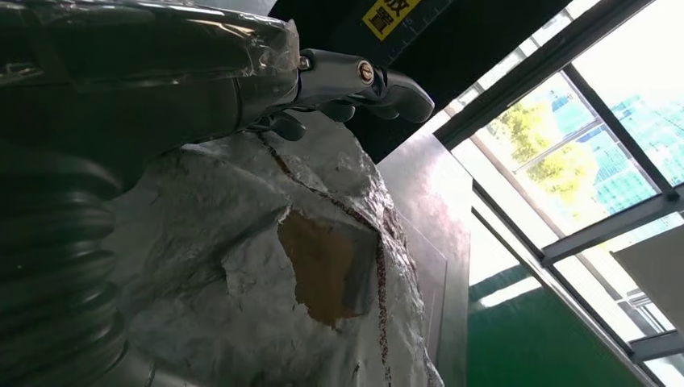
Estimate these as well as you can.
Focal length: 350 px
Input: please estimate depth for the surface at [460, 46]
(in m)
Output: 0.244 meters
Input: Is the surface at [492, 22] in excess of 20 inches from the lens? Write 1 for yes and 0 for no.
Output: 0
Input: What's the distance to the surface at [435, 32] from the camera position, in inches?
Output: 9.7 inches
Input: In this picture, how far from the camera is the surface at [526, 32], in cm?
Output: 22.8 centimeters
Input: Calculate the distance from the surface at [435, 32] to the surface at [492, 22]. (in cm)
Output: 3.8 centimeters
